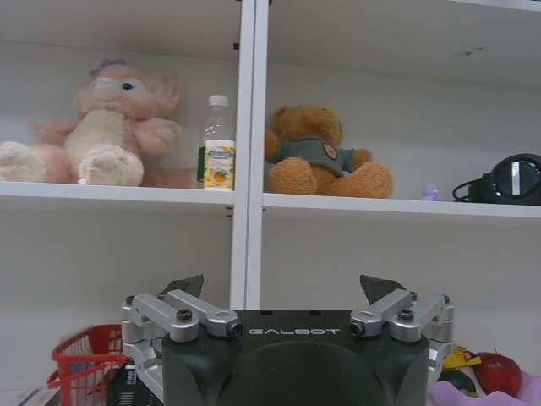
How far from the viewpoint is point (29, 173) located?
45.4cm

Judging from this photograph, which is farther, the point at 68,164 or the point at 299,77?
the point at 299,77

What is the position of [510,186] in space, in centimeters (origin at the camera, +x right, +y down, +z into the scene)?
(42.2, -3.4, 56.3)

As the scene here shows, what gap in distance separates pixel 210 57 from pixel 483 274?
2.529 feet

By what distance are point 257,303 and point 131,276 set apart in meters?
0.328

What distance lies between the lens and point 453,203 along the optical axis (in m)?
0.486

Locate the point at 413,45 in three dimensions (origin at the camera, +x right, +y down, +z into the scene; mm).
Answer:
(290, -316, 643)

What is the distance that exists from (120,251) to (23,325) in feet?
0.713

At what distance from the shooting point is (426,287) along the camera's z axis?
0.717 metres

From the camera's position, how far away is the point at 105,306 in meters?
0.633

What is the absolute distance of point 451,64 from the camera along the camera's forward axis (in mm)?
707

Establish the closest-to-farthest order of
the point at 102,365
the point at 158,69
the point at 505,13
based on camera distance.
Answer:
the point at 102,365 → the point at 505,13 → the point at 158,69

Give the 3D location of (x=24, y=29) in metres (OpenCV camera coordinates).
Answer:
(-0.458, -0.335, 0.620)

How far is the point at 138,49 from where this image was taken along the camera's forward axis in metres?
0.679

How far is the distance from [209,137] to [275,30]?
9.93 inches

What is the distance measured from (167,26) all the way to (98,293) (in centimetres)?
52.0

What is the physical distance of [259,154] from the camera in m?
0.458

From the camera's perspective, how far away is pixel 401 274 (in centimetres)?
71.3

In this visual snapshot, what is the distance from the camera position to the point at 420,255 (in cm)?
72.3

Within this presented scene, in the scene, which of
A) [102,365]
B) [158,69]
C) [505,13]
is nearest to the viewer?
[102,365]

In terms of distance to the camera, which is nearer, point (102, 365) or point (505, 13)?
point (102, 365)

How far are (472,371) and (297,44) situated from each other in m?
0.704
